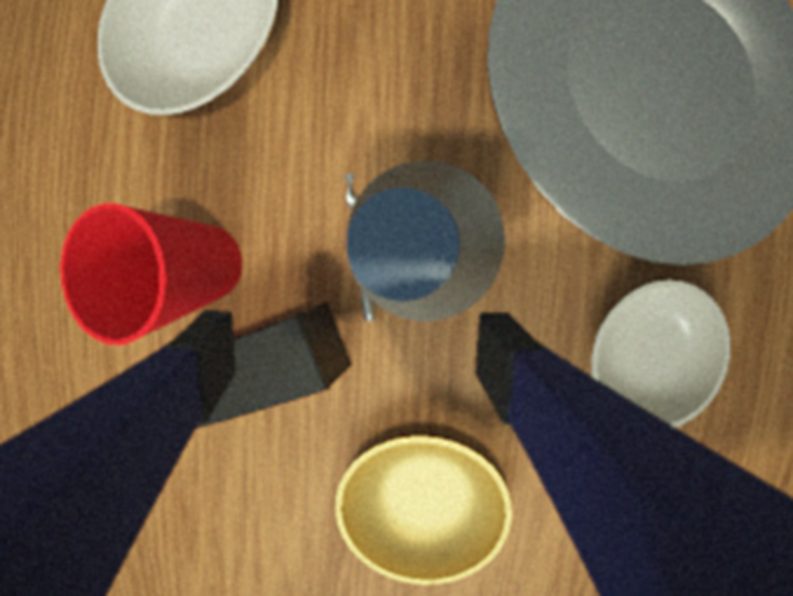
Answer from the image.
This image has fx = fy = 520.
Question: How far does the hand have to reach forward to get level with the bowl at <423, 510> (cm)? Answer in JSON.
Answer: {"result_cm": 14.9}

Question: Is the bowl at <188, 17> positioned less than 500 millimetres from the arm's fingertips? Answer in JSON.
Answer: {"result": true}

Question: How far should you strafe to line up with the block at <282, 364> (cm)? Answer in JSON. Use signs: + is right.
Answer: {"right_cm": -4.0}

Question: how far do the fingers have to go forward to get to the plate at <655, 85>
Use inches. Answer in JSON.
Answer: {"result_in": 5.8}

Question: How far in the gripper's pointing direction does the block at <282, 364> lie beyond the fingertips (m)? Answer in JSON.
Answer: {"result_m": 0.127}

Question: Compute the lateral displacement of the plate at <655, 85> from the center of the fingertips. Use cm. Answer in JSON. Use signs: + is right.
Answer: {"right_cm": 18.7}

